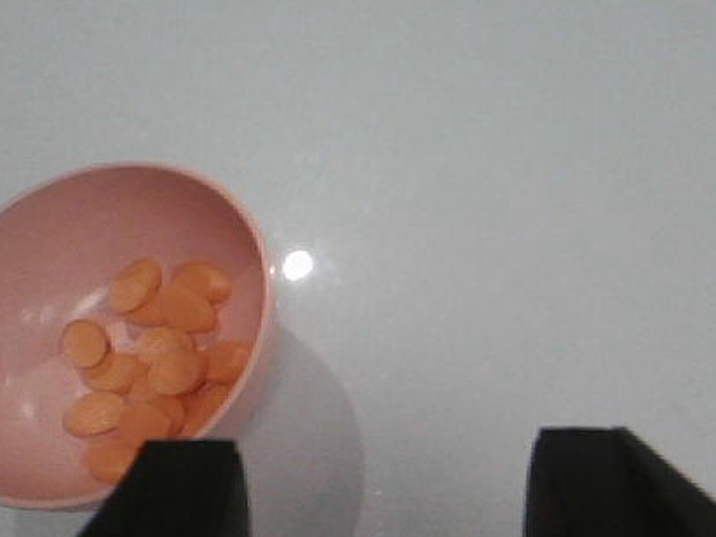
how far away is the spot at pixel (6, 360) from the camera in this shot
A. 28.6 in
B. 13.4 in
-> B
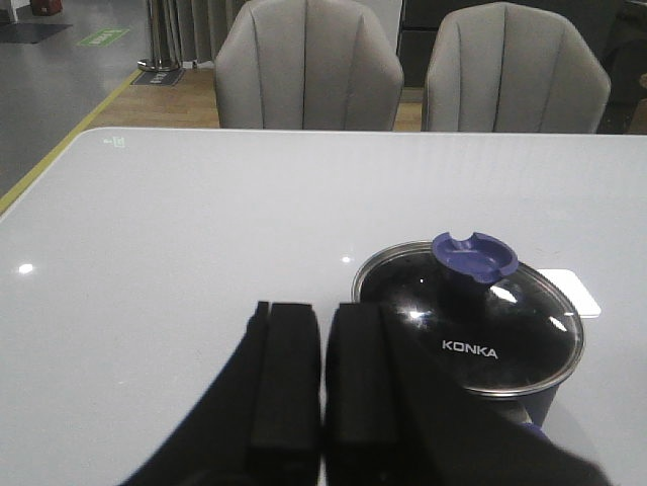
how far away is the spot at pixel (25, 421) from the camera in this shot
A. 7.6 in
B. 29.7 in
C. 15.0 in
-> C
